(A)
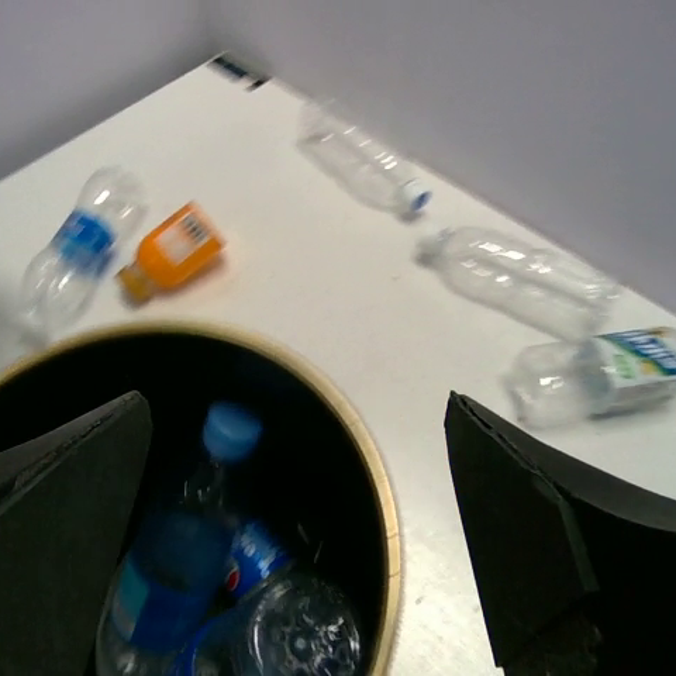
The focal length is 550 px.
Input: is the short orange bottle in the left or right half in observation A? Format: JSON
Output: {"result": "left"}
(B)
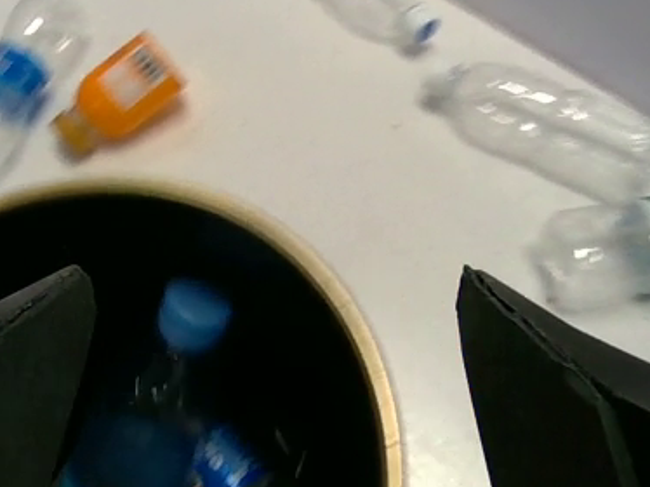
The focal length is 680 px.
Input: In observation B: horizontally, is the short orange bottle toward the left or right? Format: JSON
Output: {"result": "left"}
